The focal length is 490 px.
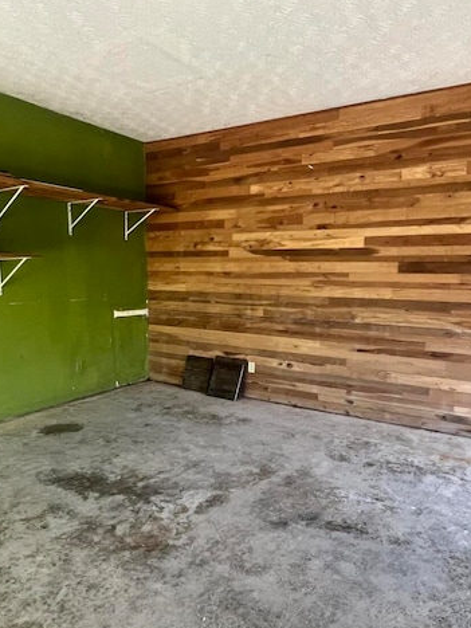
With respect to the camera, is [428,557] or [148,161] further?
[148,161]

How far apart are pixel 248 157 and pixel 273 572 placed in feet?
12.3

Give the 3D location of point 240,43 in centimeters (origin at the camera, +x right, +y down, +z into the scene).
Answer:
(2, -162, 303)

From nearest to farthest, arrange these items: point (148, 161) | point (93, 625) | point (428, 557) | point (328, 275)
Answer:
point (93, 625)
point (428, 557)
point (328, 275)
point (148, 161)

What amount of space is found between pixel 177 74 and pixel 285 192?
4.87 ft

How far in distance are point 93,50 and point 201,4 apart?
0.89 m

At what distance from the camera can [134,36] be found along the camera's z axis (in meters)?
2.92

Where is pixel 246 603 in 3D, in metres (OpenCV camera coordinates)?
(0.04, 1.14, 1.85)

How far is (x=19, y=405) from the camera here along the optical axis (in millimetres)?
4101

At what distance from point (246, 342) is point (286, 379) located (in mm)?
560

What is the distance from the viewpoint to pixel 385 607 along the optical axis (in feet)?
6.09

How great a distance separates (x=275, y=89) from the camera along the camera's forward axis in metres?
3.83

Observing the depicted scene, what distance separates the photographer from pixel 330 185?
4351 mm

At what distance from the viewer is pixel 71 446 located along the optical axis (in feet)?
11.4

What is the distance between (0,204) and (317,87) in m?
2.64

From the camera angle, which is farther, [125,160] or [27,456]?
[125,160]

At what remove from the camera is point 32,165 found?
4.15 meters

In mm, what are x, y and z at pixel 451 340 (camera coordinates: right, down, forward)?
(1685, 216, 3880)

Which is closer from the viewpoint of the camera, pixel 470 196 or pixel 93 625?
pixel 93 625

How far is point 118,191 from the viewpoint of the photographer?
16.5ft

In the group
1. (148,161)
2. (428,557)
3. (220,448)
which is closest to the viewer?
(428,557)

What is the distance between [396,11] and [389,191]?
5.20ft

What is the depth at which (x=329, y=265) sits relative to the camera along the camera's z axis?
14.5 feet
